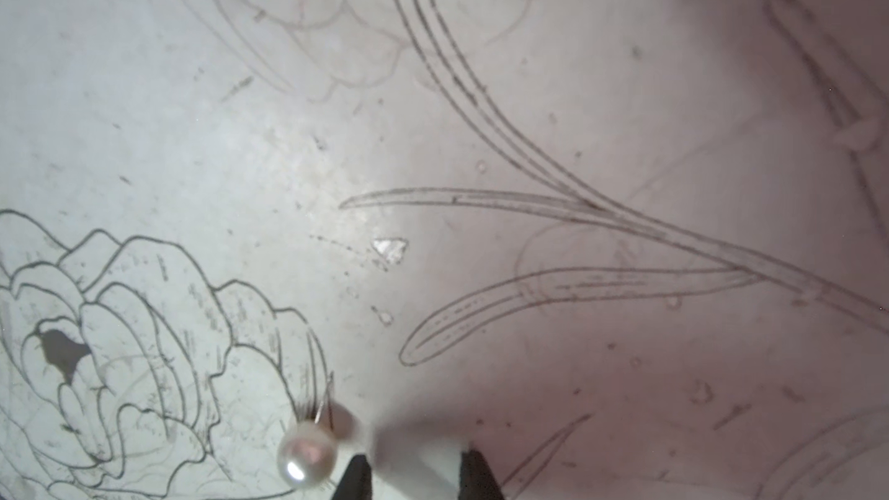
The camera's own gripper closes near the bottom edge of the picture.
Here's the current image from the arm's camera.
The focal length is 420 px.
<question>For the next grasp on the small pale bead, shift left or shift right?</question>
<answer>Left</answer>
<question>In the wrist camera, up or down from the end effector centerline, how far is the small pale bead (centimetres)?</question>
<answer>Up: 0.3 cm</answer>
